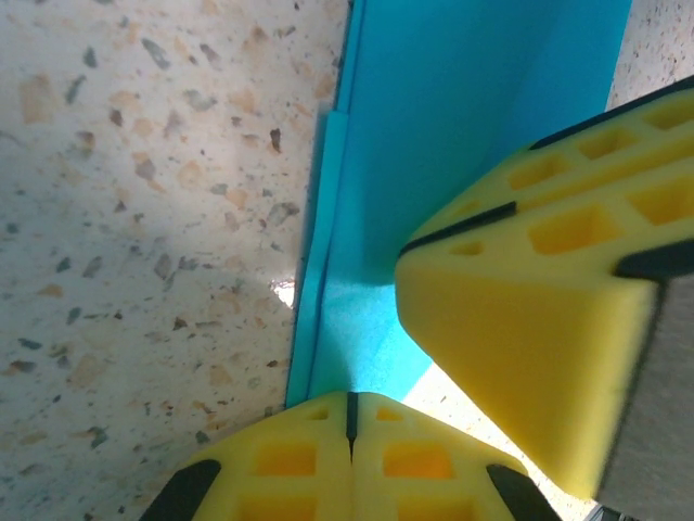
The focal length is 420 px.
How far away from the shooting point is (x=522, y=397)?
5.8 centimetres

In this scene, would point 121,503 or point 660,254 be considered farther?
point 121,503

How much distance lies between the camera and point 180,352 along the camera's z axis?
0.221 ft

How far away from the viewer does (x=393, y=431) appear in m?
0.072

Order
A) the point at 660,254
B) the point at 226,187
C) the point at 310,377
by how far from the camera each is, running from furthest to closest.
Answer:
the point at 310,377, the point at 226,187, the point at 660,254

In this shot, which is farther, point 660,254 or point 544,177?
point 544,177

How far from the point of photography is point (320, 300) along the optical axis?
0.267 feet

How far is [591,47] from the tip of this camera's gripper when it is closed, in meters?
0.112

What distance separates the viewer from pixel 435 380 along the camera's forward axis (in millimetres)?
114

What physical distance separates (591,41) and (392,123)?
2.83 inches

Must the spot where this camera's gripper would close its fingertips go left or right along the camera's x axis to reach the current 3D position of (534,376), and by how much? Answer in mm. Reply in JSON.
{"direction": "right", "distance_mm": 23}

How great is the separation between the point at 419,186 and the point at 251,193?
36mm

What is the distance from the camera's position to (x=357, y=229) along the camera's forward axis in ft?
0.264

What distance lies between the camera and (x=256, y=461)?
0.222ft

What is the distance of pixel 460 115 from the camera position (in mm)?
88

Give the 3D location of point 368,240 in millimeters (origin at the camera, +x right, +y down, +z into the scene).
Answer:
(4, -4, 83)

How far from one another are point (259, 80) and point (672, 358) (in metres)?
0.063

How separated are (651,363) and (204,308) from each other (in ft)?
0.198

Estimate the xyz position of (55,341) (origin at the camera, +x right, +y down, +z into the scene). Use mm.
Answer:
(-39, 11, 56)

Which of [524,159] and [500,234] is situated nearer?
[500,234]

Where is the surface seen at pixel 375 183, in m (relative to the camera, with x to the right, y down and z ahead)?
(0.005, -0.014, 0.080)

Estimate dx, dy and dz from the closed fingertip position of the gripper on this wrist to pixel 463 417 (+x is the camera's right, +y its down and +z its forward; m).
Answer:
(0.035, 0.014, 0.037)

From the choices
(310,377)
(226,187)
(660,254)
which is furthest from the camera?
(310,377)

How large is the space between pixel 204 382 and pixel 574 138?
0.264ft

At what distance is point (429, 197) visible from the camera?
90 millimetres

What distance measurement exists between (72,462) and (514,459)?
66 millimetres

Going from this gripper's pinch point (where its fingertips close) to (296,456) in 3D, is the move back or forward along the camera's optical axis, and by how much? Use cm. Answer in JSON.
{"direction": "back", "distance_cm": 2.3}
